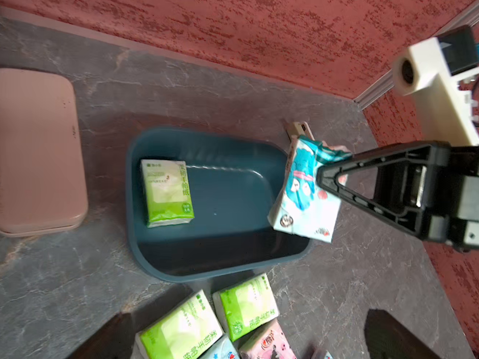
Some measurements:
remaining stroke from fingertips to the green packet located at <174, 342> (cm): 9
camera-to-slim pink case located at <38, 198> distance (cm): 22
sideways alignment to the slim pink case located at <38, 198> (cm; use signs: + is right): -19
the green packet located at <174, 342> horizontal side vs hand: left
wrist cam up-down from the gripper's centerline to the green packet located at <174, 342> (cm; count up as positive): -15
